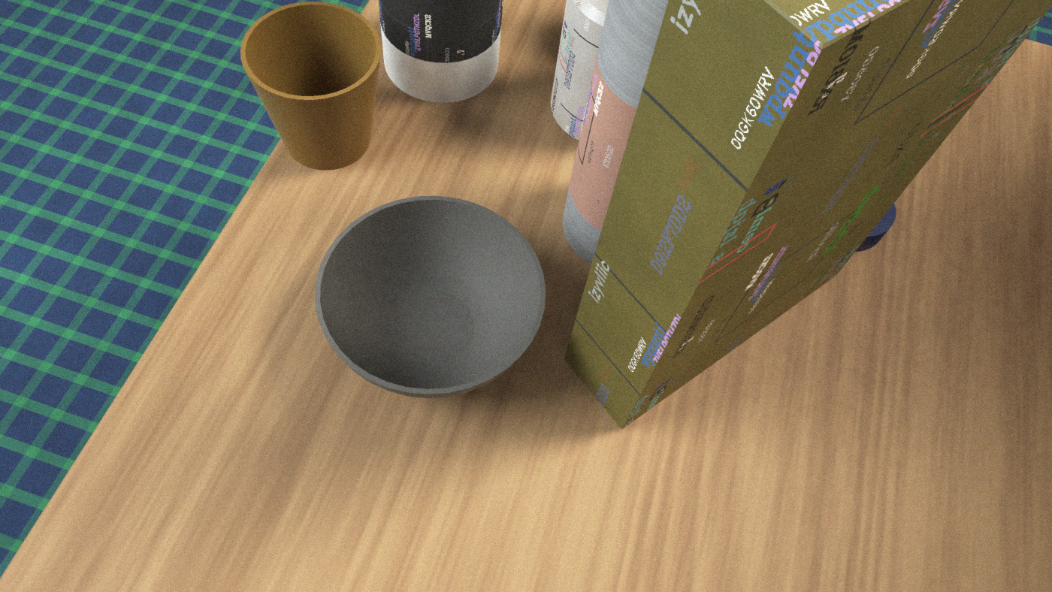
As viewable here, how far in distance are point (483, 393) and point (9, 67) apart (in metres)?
1.37

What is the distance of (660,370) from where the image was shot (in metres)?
0.43

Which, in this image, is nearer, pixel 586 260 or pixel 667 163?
pixel 667 163

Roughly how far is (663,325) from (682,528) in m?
0.14

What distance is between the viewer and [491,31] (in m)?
0.57

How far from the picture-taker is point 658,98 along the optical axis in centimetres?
30.0

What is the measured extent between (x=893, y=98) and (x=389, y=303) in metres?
0.31

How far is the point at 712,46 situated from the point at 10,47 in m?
1.58

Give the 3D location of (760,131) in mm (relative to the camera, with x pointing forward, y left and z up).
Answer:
(265, -77, 54)

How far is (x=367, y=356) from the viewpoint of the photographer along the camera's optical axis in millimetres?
482

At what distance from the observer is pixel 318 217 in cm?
54.6

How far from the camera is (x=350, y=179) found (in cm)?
56.5

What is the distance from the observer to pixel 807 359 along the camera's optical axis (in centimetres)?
52.4

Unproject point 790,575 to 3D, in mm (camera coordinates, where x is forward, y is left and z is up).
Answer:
(454, -148, -156)

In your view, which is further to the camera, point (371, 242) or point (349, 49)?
point (349, 49)

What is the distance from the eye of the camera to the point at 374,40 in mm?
520

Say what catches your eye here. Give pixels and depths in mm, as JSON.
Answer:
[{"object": "bowl", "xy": [430, 296], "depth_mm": 519}]
